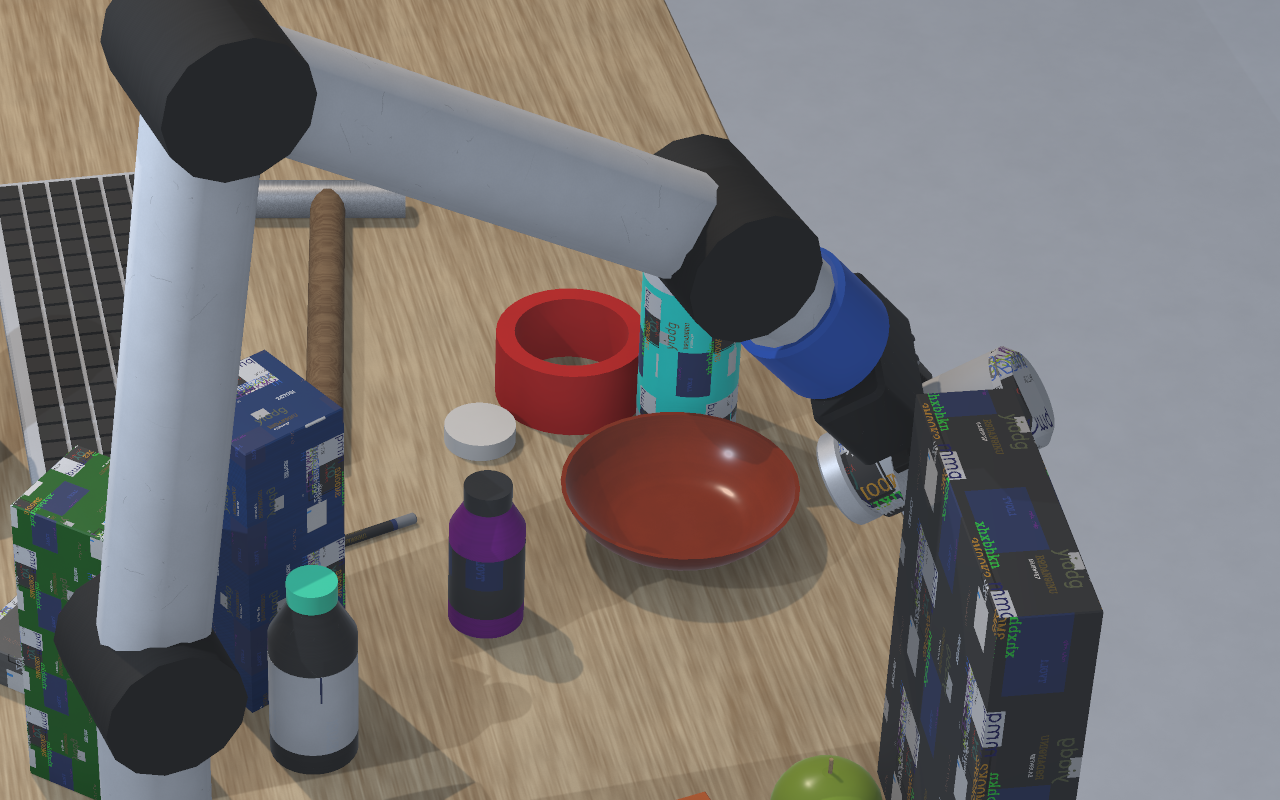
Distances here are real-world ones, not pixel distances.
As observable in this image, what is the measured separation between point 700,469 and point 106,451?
38.5 centimetres

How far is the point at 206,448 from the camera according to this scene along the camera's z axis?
1.94 m

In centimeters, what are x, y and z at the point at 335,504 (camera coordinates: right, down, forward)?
(-18.0, 6.2, 223.9)

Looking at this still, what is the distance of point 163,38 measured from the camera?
1.81 metres

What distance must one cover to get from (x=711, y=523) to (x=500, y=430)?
16.0cm

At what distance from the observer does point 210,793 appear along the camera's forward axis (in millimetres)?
2104

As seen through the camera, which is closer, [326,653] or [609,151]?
[609,151]

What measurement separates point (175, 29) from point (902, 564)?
57.3 centimetres

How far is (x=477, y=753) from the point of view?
7.413 feet

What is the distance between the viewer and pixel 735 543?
2422 mm

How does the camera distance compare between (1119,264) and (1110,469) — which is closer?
(1110,469)

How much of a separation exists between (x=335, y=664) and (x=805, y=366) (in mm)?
332

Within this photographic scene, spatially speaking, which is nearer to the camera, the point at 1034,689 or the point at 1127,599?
the point at 1034,689

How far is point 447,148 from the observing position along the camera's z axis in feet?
6.24

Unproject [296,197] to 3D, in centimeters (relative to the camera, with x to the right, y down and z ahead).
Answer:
(-24.3, -14.3, 268.9)

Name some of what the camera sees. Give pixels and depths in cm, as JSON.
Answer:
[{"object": "box", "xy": [985, 615], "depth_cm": 196.6}, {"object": "bowl", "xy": [680, 489], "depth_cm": 246.5}]

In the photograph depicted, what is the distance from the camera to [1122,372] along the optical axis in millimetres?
3819

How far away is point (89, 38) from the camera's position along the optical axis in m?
2.89
